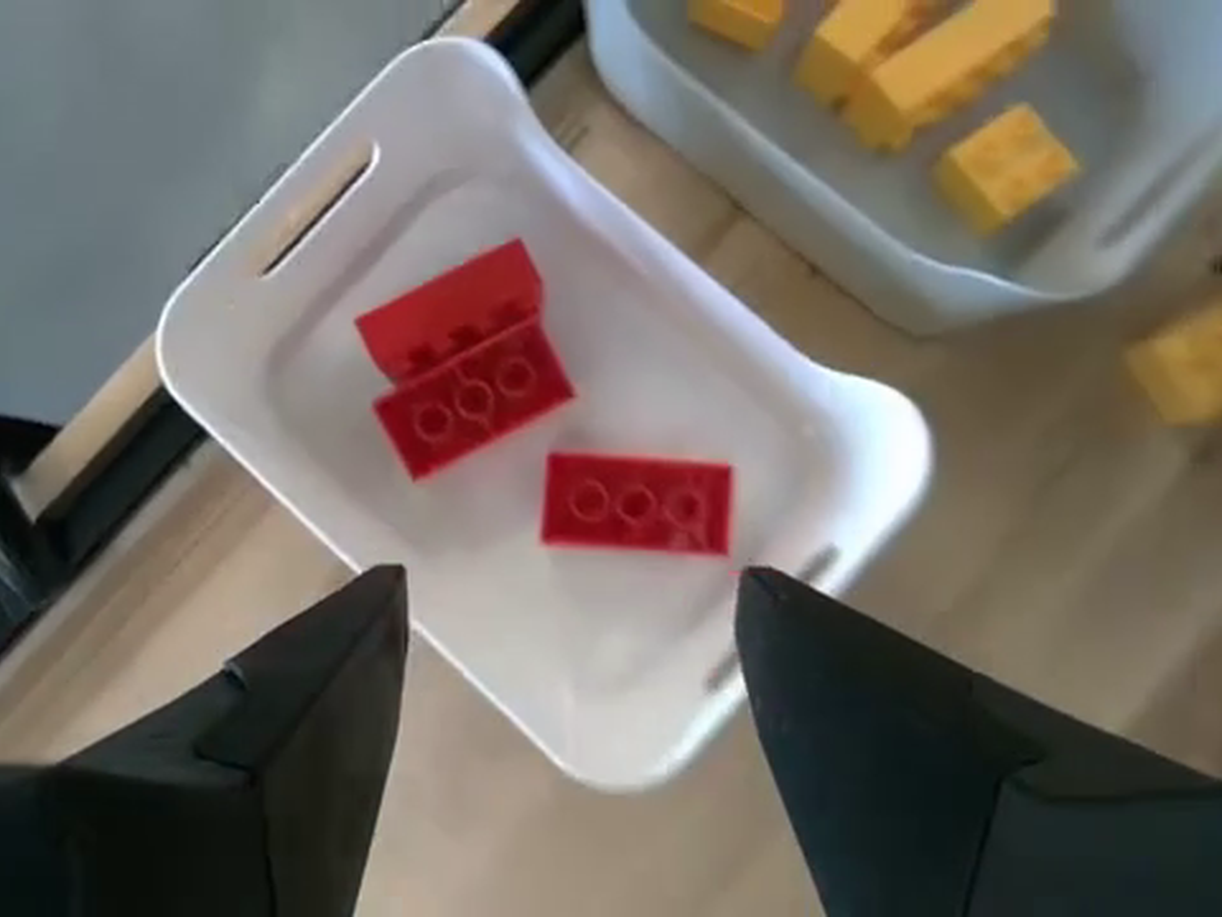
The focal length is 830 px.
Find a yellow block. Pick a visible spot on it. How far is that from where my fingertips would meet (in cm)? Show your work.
Where the fingertips would meet: at (587, 610), depth ≈ 11.0 cm
Yellow block: at (1004, 166), depth ≈ 28.4 cm
Forward = object depth - fingertip depth = 28.4 - 11.0 = 17.4 cm
Right of the fingertips ≈ 16.1 cm
Down from the fingertips ≈ -12.3 cm
Distance = sqrt(forward^2 + right^2 + down^2) = sqrt(17.4^2 + 16.1^2 + (-12.3)^2) = 26.7 cm
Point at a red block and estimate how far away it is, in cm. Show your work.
Location: (637, 505)
Opposite edges: (545, 497), (728, 509)
Span in the image = sqrt((728 - 545)^2 + (509 - 497)^2) = 183 px
True span ≈ 6.2 cm
Distance from the camera = focal length * true span / span in the image = 830 * 6.2 / 183 = 28.1 cm
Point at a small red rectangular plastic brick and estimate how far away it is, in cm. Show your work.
Location: (479, 301)
Opposite edges: (370, 355), (536, 272)
Span in the image = sqrt((536 - 370)^2 + (355 - 272)^2) = 186 px
True span ≈ 6.3 cm
Distance from the camera = focal length * true span / span in the image = 830 * 6.3 / 186 = 28.1 cm
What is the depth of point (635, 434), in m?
0.30
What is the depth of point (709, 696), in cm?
24.7
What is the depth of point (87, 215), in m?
1.16
